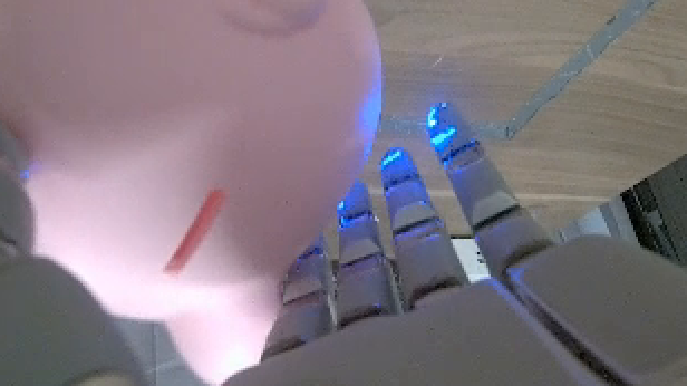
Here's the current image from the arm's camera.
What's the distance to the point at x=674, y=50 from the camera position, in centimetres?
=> Approximately 33.1 cm
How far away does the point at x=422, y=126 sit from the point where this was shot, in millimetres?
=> Approximately 366 mm
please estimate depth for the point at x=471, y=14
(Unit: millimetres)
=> Approximately 277 mm
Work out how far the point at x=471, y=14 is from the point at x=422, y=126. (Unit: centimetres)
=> Approximately 10.1 cm
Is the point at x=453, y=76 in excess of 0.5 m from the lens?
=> No
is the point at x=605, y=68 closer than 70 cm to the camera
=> Yes
